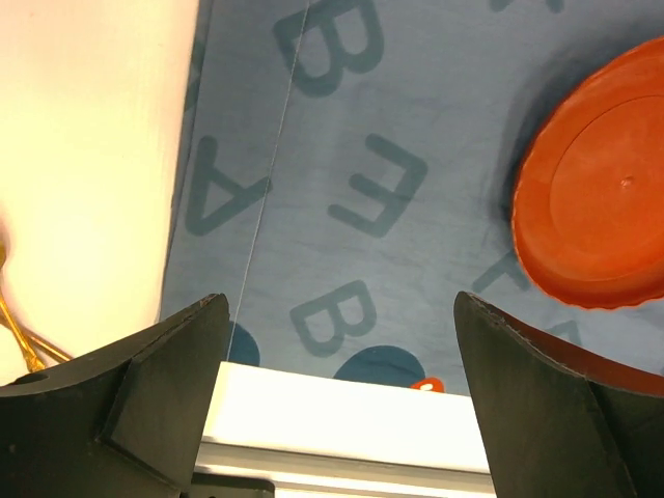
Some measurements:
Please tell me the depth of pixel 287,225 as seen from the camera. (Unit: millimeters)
Around 255 millimeters.

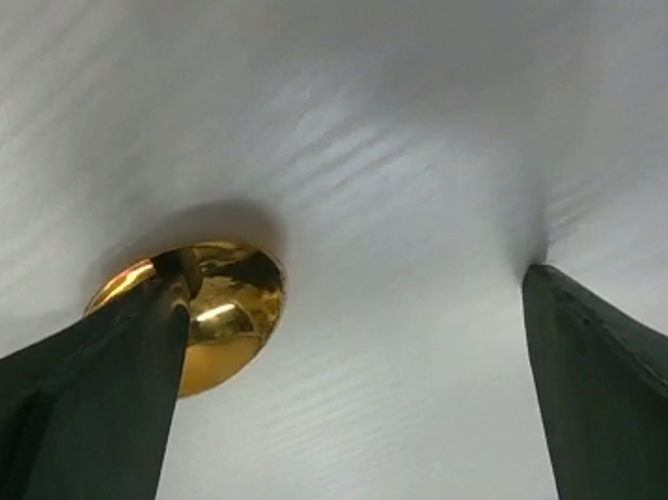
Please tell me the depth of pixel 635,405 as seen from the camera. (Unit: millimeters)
Around 89 millimeters.

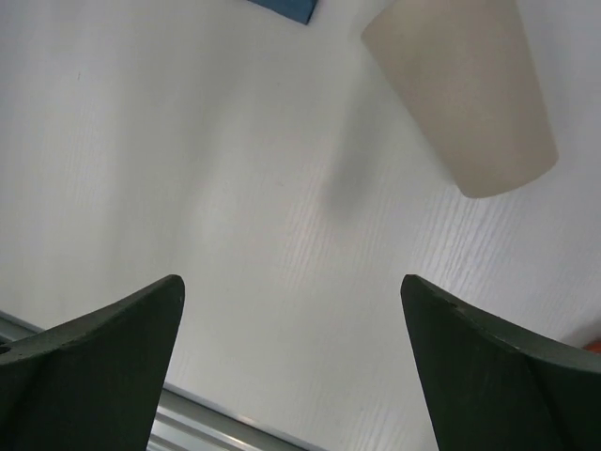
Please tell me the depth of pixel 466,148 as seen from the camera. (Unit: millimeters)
Around 268 millimeters.

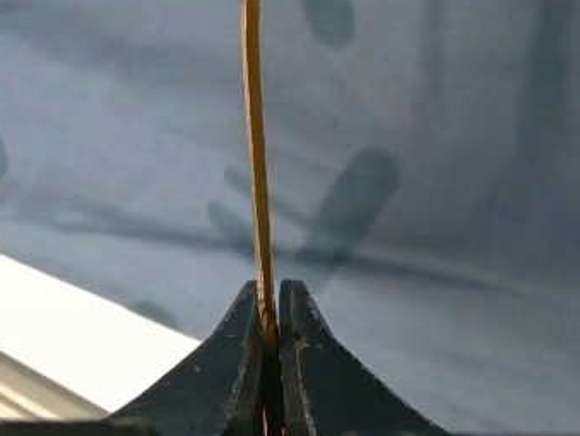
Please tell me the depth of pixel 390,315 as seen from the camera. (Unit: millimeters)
Around 156 millimeters.

